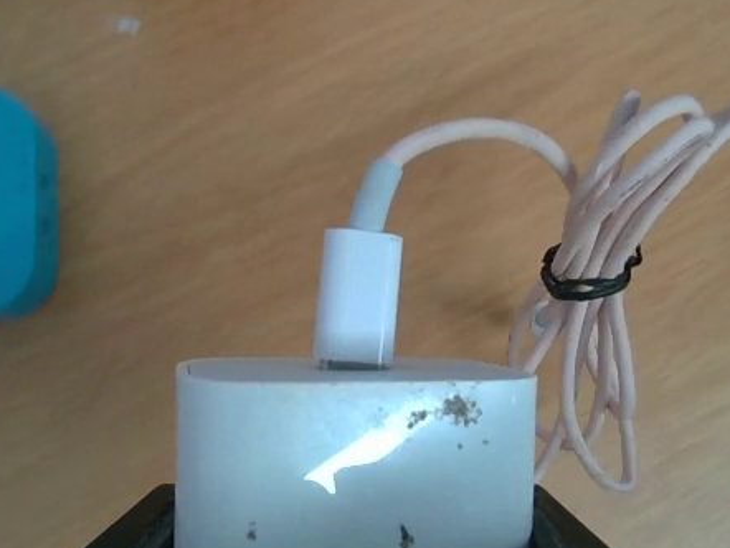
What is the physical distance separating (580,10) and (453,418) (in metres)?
0.181

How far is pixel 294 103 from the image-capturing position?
200 millimetres

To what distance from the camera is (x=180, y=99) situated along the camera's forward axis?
19.9 centimetres

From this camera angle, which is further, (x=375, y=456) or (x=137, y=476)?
(x=137, y=476)

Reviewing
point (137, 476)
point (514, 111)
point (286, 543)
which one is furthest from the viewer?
point (514, 111)

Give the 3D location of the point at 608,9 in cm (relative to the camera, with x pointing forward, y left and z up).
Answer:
(20.8, -7.7, 8.4)

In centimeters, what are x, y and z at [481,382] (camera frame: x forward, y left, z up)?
(6.9, -1.2, -1.2)

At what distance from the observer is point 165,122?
0.198 m

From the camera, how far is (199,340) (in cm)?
18.7

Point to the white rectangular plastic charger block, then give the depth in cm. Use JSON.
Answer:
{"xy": [354, 512], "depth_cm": 6.5}

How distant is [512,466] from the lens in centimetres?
7.0

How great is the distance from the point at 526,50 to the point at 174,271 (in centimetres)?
12.8

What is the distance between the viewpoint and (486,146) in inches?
7.82

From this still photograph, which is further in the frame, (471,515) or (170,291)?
(170,291)

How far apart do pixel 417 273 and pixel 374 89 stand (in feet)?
0.193

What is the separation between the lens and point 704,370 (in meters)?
0.189

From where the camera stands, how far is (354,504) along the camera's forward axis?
2.56 inches

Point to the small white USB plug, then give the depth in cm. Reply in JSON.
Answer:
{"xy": [362, 294], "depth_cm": 7.8}

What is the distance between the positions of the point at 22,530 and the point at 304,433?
0.154 metres
